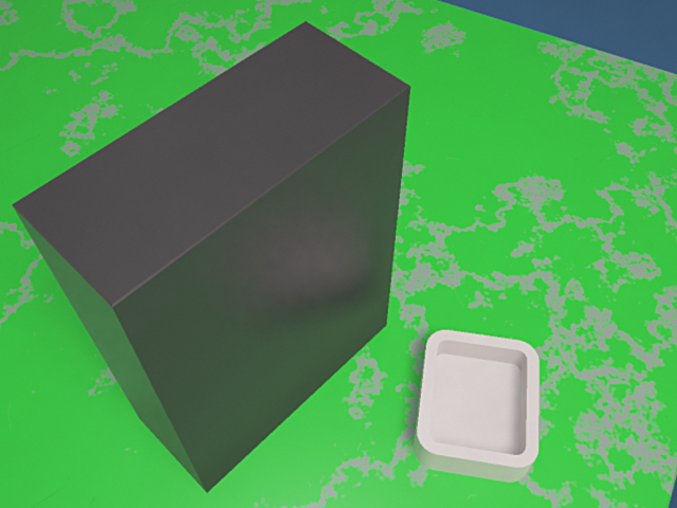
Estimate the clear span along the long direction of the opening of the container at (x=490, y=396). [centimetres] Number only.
8
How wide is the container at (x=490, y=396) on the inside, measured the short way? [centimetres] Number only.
7
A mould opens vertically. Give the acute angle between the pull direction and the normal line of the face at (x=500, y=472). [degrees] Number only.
90
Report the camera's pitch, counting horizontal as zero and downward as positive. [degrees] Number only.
54
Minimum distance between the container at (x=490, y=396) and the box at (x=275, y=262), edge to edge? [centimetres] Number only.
4
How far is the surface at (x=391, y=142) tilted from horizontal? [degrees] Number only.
90
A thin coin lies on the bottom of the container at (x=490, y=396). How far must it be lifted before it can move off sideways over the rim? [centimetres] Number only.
2
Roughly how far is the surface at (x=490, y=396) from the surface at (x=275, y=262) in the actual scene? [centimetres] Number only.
24
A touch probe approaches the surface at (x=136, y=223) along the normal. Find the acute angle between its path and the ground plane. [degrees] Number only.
90
